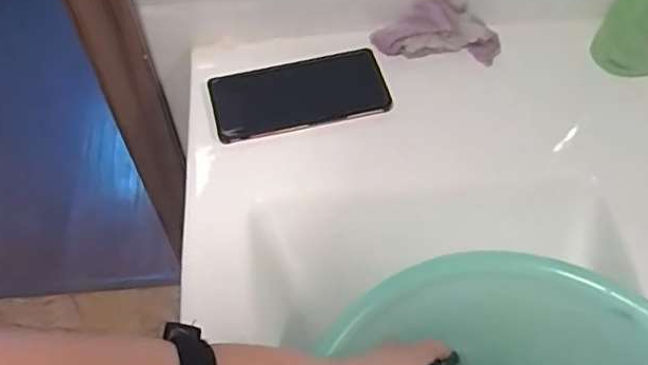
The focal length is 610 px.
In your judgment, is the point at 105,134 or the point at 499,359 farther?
the point at 105,134

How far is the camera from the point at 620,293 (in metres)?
0.466

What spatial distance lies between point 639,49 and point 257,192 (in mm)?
396

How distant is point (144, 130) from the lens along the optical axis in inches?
27.68

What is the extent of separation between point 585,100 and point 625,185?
9.9cm

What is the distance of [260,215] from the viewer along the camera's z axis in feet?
1.819

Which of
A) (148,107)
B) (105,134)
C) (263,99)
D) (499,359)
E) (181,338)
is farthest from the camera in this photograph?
(105,134)

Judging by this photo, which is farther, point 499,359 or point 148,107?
point 148,107

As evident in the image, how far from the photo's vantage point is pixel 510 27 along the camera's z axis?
68.2 centimetres

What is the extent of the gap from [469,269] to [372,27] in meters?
0.301

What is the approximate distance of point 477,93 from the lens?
0.633 m

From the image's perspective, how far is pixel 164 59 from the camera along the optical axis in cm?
67.0

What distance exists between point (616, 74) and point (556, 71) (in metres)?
0.058

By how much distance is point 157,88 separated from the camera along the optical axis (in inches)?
26.65

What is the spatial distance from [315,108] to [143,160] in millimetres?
248

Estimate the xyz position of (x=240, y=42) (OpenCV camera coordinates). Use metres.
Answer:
(-0.089, -0.148, 0.657)

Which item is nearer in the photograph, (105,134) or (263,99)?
(263,99)

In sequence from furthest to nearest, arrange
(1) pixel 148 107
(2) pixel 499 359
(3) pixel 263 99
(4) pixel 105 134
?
(4) pixel 105 134, (1) pixel 148 107, (3) pixel 263 99, (2) pixel 499 359

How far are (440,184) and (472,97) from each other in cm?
11.1

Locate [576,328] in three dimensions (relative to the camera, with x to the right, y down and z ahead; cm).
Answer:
(20.1, 11.7, 48.5)

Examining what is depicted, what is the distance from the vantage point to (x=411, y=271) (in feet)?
1.629

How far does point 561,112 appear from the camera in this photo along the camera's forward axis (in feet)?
2.096

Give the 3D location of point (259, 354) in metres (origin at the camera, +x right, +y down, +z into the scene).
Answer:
(-0.037, 0.099, 0.342)
